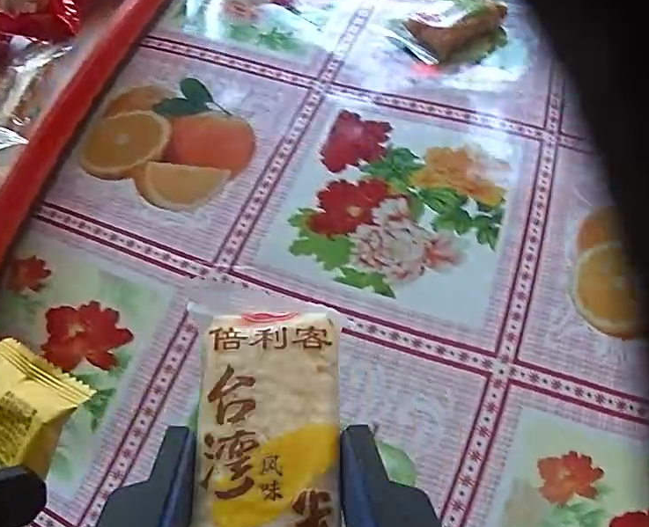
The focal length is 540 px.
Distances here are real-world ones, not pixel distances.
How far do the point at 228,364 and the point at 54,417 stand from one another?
0.051m

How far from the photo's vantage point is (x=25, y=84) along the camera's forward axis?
0.825ft

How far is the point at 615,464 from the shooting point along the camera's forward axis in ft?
0.537

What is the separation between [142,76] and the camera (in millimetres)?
275

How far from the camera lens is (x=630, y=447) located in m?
0.165

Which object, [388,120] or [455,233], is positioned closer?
[455,233]

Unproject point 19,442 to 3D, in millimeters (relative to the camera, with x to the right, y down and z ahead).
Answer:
(-80, 46, 120)

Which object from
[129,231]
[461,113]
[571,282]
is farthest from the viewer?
[461,113]

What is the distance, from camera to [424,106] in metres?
0.262

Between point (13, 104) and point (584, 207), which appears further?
point (13, 104)

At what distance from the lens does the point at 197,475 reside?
0.103 meters

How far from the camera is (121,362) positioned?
0.203 m

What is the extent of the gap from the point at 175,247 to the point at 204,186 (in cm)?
3.4

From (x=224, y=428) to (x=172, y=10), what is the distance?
0.280 meters

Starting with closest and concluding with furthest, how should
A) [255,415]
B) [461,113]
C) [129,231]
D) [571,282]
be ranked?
[255,415] < [571,282] < [129,231] < [461,113]

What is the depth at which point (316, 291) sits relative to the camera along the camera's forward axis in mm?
216

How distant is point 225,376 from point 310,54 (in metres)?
0.225

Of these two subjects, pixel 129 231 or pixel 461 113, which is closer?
pixel 129 231

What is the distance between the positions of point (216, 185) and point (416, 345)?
0.116m

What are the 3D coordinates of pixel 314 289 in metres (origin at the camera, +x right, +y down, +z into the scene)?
(-0.004, 0.011, 0.217)

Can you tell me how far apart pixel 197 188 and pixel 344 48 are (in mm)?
123

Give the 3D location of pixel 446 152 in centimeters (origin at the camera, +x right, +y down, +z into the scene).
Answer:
(5.7, -5.2, 24.6)

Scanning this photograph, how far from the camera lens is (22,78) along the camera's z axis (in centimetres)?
25.3
